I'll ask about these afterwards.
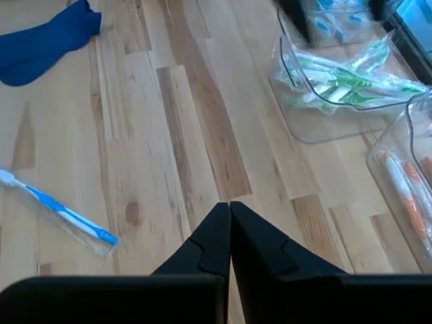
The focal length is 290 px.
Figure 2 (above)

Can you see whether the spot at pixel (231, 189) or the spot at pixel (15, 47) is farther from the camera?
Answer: the spot at pixel (15, 47)
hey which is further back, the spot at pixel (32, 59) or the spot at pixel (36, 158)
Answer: the spot at pixel (32, 59)
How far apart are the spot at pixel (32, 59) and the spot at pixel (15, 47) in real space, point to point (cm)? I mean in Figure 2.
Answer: 3.4 cm
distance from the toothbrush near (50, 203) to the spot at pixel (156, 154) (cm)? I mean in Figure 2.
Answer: 14.3 cm
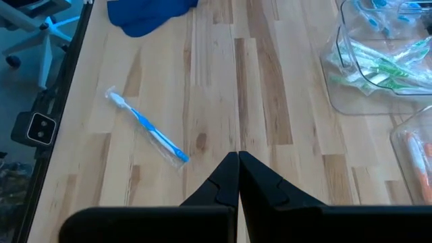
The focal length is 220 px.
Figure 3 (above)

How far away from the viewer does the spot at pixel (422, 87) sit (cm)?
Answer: 36.1 cm
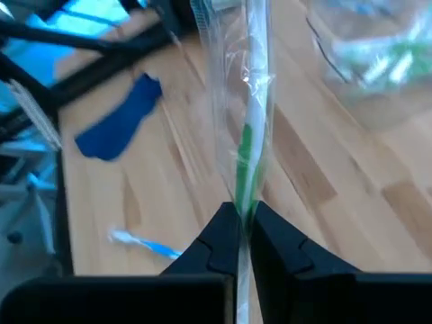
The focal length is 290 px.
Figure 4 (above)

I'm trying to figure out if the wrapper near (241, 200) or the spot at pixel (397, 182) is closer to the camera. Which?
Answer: the wrapper near (241, 200)
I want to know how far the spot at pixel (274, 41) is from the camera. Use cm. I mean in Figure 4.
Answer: 52.6 cm
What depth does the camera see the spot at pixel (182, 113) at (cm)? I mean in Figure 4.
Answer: 52.5 cm
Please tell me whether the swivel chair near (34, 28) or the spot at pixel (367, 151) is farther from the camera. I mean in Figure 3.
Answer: the swivel chair near (34, 28)
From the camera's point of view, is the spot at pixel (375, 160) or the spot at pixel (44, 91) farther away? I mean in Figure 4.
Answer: the spot at pixel (44, 91)
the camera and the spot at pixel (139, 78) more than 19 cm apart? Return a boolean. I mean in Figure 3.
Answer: true
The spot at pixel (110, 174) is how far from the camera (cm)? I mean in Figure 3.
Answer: 34.7 cm
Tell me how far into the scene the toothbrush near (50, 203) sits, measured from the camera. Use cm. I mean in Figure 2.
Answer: 34.8 cm
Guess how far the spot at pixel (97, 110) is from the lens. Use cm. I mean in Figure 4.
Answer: 61.2 cm
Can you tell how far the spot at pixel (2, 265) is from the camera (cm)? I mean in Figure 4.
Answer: 164.0 cm
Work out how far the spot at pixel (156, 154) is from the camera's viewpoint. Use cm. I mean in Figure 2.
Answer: 39.2 cm
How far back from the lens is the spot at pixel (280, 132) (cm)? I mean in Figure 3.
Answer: 37.3 cm
